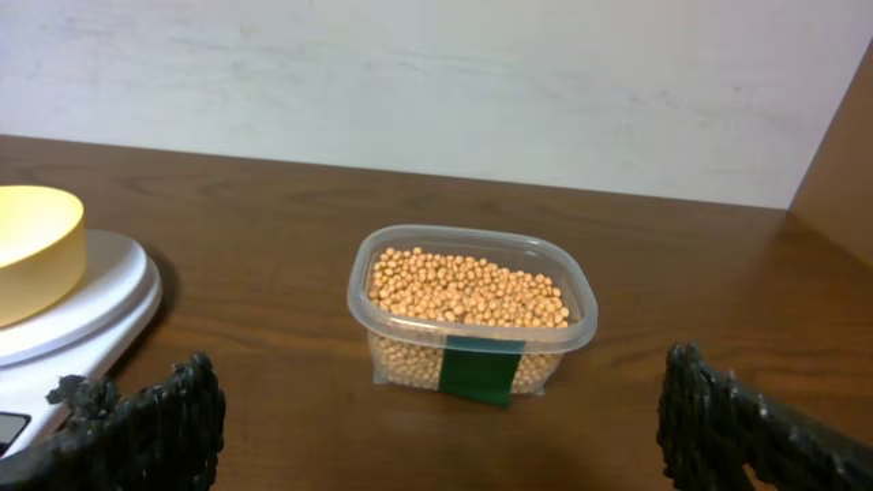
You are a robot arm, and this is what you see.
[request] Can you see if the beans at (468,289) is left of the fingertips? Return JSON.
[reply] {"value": false}
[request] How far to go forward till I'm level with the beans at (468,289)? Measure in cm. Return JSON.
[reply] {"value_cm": 19.4}
